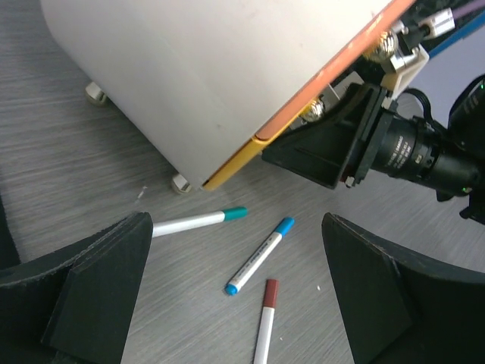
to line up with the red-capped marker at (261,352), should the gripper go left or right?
right
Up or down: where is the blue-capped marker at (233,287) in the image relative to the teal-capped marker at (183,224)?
down
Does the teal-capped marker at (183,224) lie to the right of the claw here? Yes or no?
no
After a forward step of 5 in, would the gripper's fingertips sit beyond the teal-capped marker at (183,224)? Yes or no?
yes
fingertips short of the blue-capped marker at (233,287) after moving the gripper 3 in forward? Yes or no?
no
